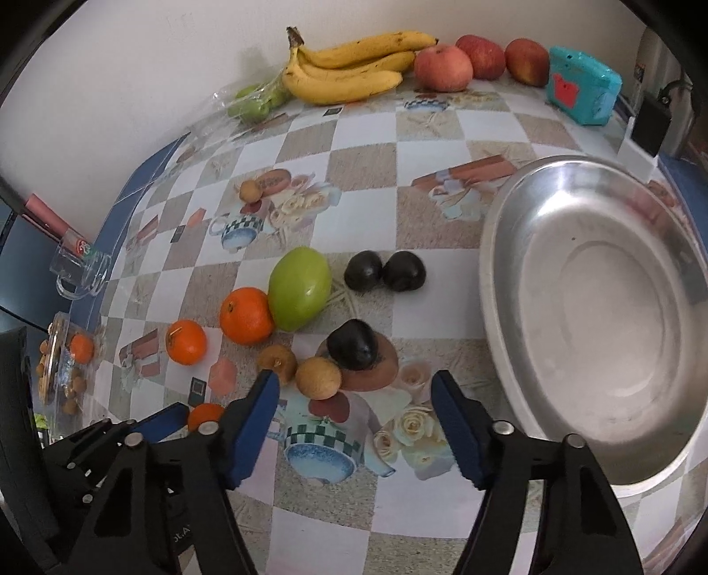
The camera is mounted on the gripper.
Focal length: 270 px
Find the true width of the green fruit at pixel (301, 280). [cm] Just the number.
4.7
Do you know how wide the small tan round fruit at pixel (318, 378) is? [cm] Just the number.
2.6
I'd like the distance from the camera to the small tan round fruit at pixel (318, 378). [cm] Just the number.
14.5
